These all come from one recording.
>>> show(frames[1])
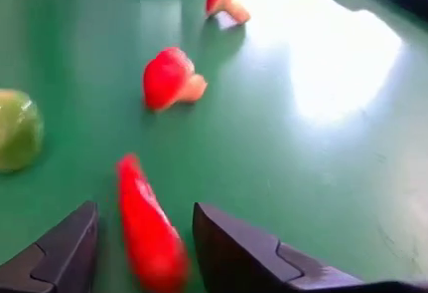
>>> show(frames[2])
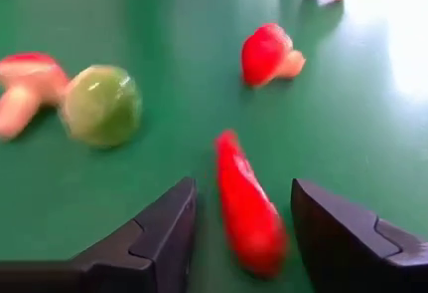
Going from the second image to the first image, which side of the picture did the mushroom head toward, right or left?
left

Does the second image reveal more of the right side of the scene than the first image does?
no

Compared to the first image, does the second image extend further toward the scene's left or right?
left

